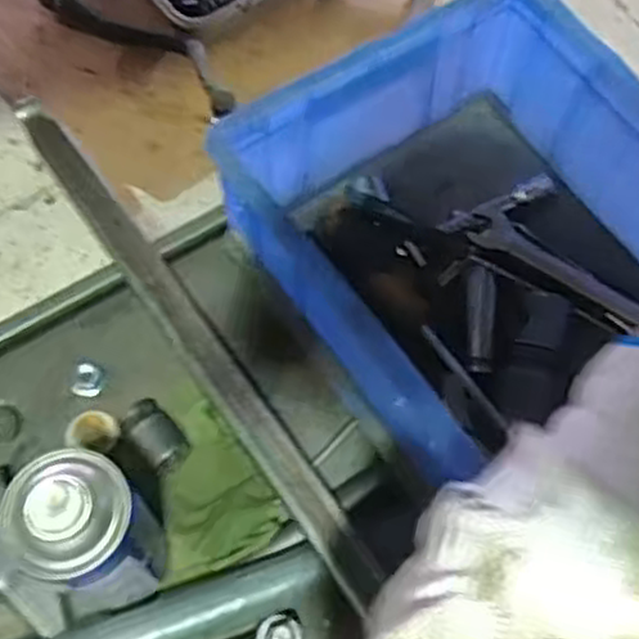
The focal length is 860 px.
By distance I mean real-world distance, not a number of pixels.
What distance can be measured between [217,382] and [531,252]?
0.775 ft

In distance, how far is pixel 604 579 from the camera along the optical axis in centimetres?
25.9

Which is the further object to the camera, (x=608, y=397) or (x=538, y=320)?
(x=538, y=320)

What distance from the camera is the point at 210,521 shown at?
55.7 cm

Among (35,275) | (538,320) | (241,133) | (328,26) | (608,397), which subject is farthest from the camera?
(328,26)

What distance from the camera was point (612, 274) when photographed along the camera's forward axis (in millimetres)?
596

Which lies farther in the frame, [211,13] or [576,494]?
[211,13]

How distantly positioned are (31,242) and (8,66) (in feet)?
1.196

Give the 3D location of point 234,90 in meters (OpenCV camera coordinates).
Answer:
(-0.156, -0.421, 1.561)

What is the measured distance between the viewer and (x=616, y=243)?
0.610 metres

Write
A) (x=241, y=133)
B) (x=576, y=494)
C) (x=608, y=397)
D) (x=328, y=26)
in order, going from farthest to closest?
(x=328, y=26) → (x=241, y=133) → (x=608, y=397) → (x=576, y=494)

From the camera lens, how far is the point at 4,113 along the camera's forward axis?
1480mm

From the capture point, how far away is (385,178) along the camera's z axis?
622 mm

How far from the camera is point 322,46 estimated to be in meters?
1.612

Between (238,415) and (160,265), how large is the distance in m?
0.126

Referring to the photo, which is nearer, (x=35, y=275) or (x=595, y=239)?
(x=595, y=239)

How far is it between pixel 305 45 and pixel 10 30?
1.809 feet

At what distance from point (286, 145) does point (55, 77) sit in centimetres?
114.8

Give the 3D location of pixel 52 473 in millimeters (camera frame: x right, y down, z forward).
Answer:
(-133, 77, 428)

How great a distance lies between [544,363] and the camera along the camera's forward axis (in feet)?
1.819

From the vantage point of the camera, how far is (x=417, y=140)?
2.103 feet

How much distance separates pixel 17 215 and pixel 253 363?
0.963 metres

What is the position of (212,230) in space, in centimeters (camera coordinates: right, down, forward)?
(-7.7, -6.4, 61.4)
